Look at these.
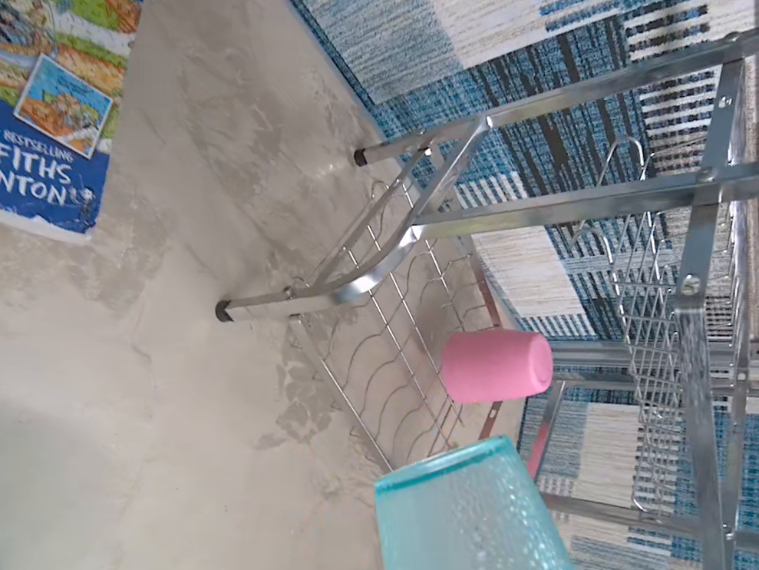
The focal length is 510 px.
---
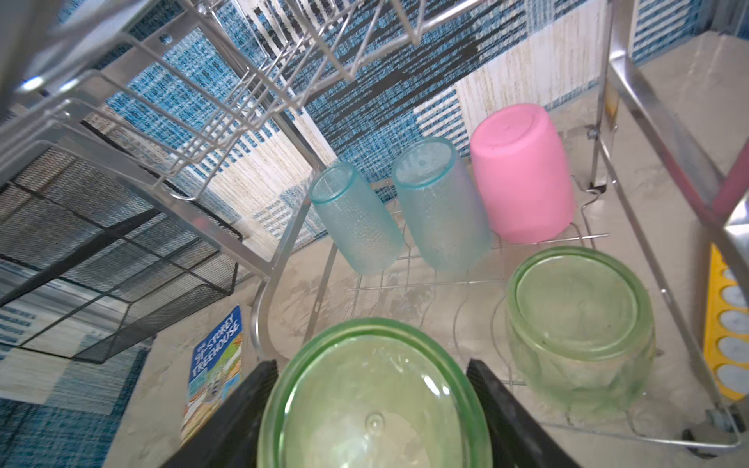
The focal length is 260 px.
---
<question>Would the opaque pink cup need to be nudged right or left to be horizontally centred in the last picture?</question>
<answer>left</answer>
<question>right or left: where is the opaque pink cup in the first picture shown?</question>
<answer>right</answer>
